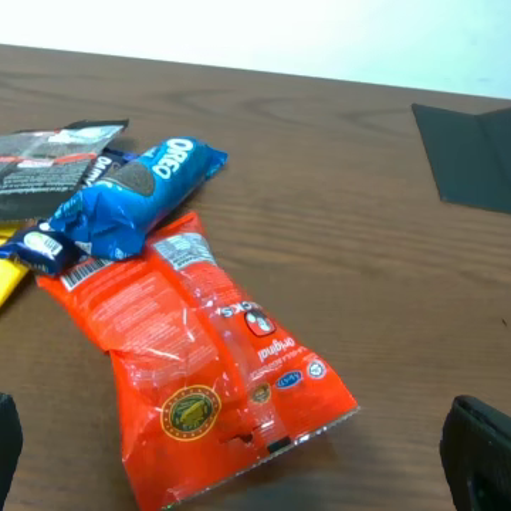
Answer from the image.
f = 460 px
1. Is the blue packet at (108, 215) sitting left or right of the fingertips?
left
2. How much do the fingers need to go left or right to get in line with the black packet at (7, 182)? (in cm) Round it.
14 left
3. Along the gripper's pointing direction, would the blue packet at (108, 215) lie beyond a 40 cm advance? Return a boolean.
false
